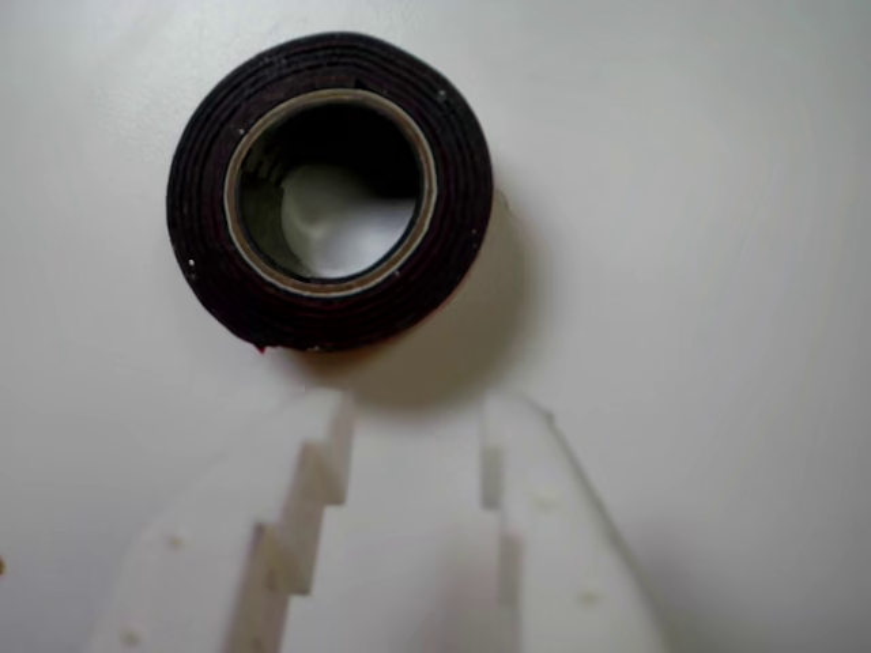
Q: Hey, how wide's the roll?
1) 7.1cm
2) 13.8cm
A: 2
Q: what is distance of the roll to the camera
1) 14.1cm
2) 4.7cm
3) 8.1cm
A: 1
